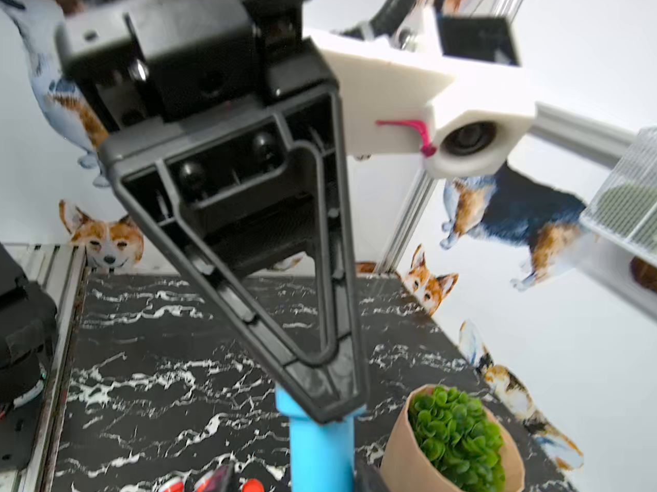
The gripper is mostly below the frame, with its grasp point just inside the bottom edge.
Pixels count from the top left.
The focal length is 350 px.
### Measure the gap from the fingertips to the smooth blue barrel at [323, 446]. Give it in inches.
0.6 inches.

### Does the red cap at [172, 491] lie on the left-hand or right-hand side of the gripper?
Left.

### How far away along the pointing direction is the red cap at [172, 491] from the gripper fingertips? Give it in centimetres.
17.0 centimetres.

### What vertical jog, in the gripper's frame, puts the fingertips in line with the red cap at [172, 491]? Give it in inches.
10.0 inches down.

